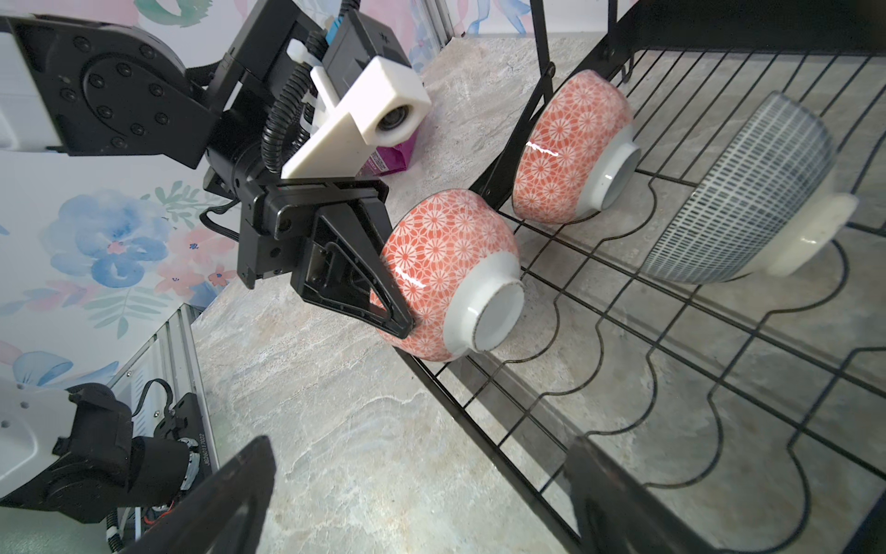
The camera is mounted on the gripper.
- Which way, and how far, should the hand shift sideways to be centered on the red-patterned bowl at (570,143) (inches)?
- 4.0 in to the right.
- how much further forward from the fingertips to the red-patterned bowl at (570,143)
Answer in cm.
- About 17.6 cm.
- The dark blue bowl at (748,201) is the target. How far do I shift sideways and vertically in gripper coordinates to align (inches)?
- 6.6 in to the right, then 1.9 in up.
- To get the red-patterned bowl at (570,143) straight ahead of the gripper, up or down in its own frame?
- Up.
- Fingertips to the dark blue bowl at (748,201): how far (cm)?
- About 20.0 cm.
